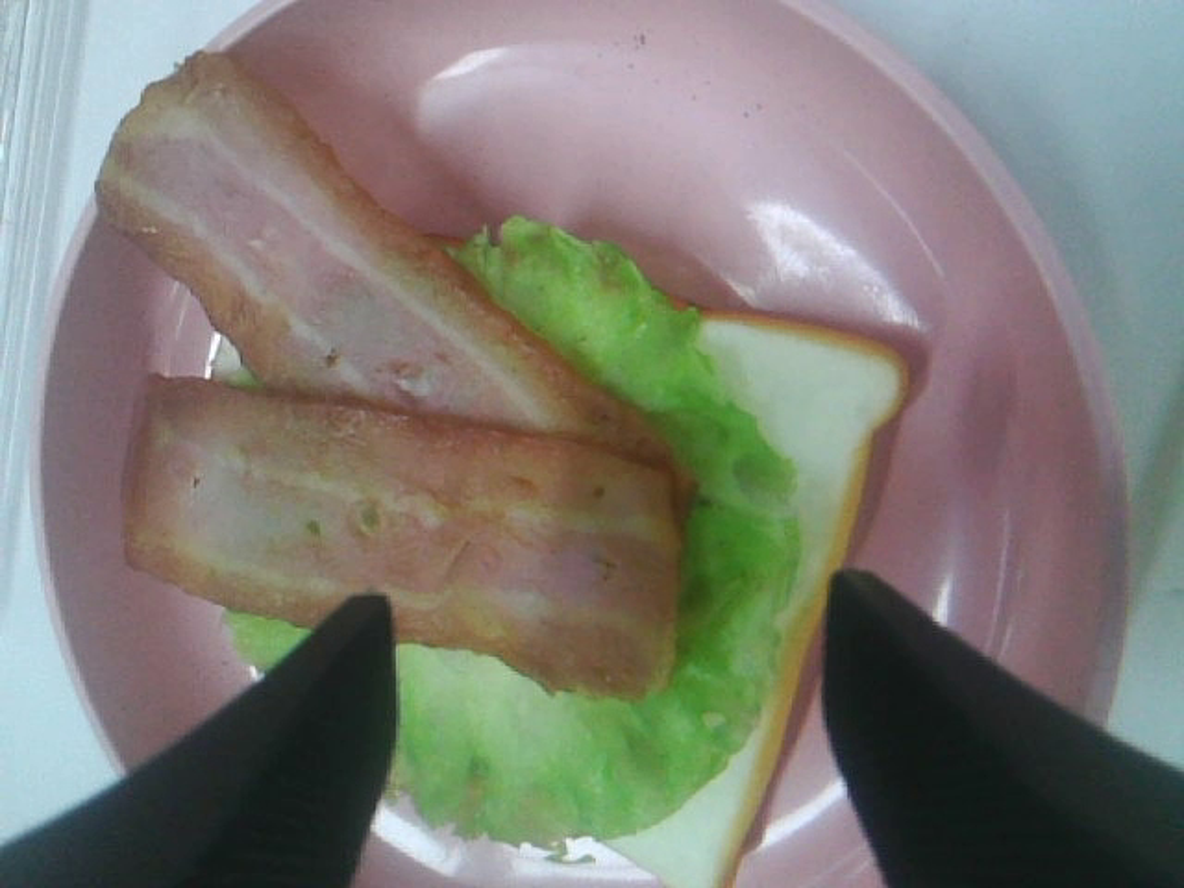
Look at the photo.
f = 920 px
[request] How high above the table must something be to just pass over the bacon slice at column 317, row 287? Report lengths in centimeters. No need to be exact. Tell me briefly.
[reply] Its top is 4 cm up.
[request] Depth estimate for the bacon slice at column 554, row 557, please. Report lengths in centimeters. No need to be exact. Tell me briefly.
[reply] I'd say 16 cm.
